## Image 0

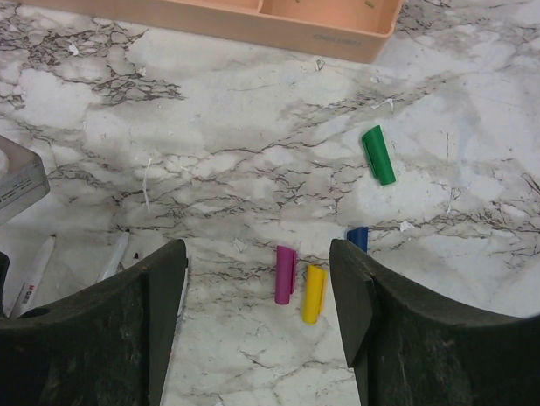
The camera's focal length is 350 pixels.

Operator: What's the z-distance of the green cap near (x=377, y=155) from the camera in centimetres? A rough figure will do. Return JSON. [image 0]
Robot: {"answer_cm": 24}
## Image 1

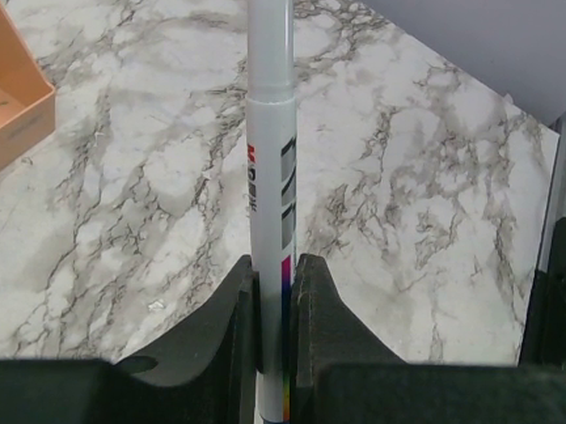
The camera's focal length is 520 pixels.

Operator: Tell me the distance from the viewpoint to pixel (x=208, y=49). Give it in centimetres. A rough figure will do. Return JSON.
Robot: {"answer_cm": 51}
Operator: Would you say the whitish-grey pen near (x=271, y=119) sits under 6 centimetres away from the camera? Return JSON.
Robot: {"answer": false}
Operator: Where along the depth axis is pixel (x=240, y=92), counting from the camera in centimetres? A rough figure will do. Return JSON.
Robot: {"answer_cm": 49}
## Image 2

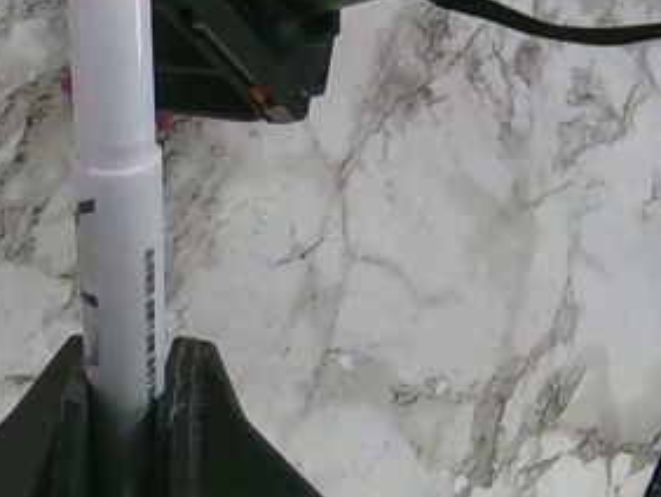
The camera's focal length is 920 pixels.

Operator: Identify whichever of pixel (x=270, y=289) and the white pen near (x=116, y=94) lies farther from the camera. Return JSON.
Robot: {"answer": "pixel (x=270, y=289)"}
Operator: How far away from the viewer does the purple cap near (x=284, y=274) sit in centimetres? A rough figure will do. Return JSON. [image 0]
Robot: {"answer_cm": 24}
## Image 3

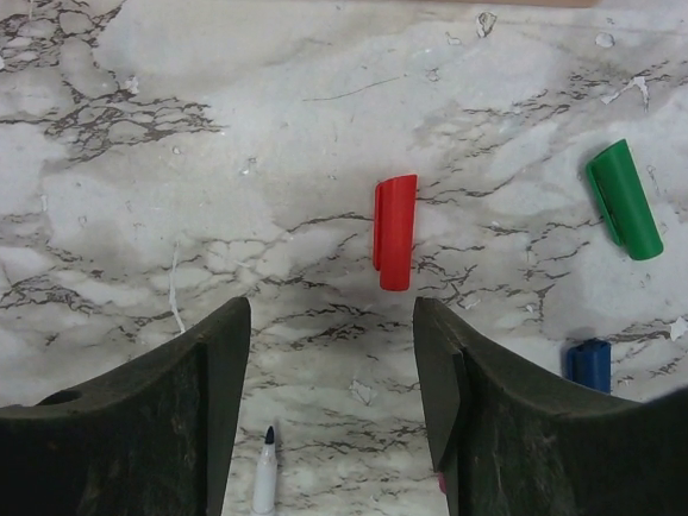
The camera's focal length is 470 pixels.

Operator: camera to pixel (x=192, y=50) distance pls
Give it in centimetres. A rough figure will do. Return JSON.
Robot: {"answer_cm": 17}
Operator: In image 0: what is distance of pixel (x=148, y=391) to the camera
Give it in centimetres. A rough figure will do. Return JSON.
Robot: {"answer_cm": 10}
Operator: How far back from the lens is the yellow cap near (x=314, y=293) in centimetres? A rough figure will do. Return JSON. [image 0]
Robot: {"answer_cm": 25}
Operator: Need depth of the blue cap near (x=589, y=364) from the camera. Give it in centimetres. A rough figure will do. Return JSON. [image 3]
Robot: {"answer_cm": 17}
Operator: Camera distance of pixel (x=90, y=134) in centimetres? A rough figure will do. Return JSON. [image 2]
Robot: {"answer_cm": 9}
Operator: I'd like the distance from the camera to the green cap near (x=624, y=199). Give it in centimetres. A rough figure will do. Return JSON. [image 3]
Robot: {"answer_cm": 16}
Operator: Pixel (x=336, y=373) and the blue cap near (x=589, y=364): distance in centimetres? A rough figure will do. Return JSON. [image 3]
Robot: {"answer_cm": 9}
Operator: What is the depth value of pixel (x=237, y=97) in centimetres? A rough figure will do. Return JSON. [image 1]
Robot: {"answer_cm": 49}
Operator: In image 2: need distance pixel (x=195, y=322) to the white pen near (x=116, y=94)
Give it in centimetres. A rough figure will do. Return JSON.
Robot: {"answer_cm": 24}
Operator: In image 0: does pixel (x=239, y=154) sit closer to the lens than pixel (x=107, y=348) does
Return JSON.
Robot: {"answer": false}
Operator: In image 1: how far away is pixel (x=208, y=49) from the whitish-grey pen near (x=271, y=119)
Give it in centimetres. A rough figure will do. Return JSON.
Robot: {"answer_cm": 45}
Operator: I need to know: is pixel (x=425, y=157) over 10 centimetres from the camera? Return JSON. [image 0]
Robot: {"answer": true}
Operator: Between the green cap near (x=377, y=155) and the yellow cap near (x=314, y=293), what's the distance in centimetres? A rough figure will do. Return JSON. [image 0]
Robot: {"answer_cm": 11}
